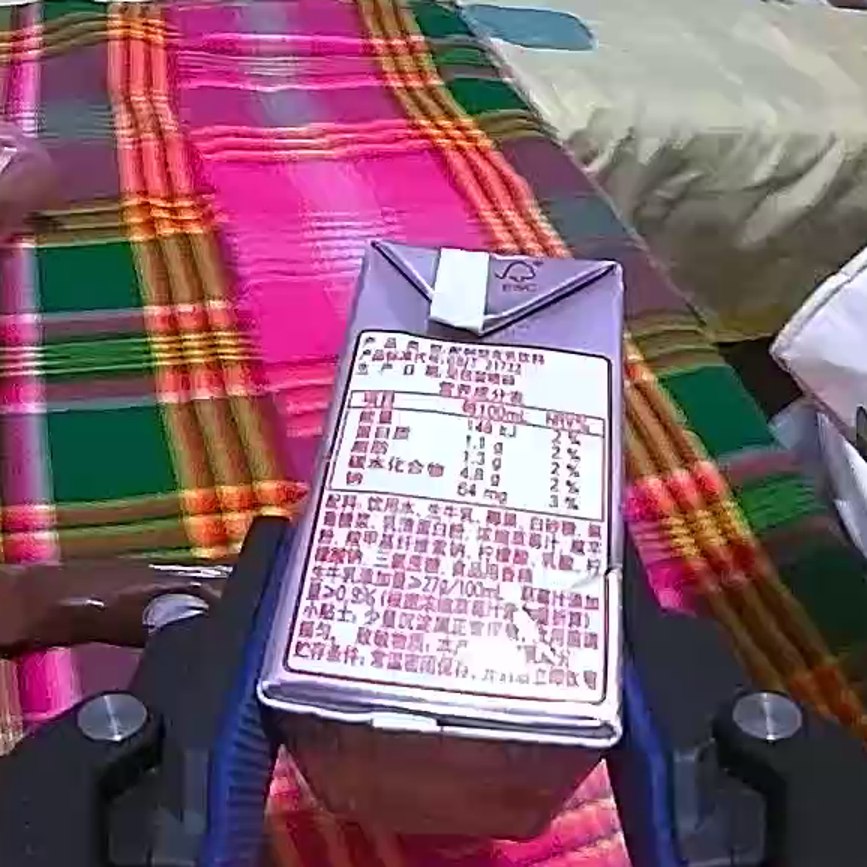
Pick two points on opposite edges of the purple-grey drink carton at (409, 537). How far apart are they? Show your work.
True size ≈ 3.5 cm
Edges: (294, 528), (618, 556)
Size in pixels = √((618 - 294)² + (556 - 528)²) = 325 px
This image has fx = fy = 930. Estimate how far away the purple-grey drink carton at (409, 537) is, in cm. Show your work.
Depth = focal length × true size / size in pixels = 930 × 3.5 / 325 = 10.0 cm
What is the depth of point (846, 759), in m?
0.07
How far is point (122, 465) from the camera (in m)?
0.24
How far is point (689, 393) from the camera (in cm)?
30.3
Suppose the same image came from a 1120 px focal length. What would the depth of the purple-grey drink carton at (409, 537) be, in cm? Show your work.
Depth = focal length × true size / size in pixels = 1120 × 3.5 / 325 = 12.1 cm
